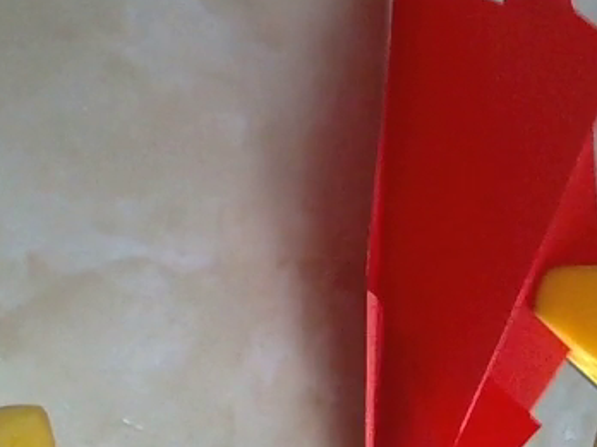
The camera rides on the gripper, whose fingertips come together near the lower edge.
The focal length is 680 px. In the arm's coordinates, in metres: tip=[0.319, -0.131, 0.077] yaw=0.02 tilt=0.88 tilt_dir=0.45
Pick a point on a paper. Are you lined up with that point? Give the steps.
Paper: pixel (467, 245)
Going straight down, the gripper lands at: (96, 342)
Gap right in the image ≈ 0.077 m
Gap up in the image ≈ 0.013 m
Image right, in the arm's axes = (cos(yaw), sin(yaw)) = (cos(0.02), sin(0.02)) = (1.000, 0.020)
Image up, in the arm's axes = (-sin(yaw), cos(yaw)) = (-0.020, 1.000)
Move = gap right * image right + gap up * image up = 0.077 * (1.000, 0.020) + 0.013 * (-0.020, 1.000) = (0.077, 0.015) m
Target = tip + move = (0.319, -0.131) + (0.077, 0.015) = (0.396, -0.116) m
Length of the move = sqrt(0.077^2 + 0.015^2) = 0.078 m
Lined up (within 0.02 m)? 0.078 >= 0.02, so no
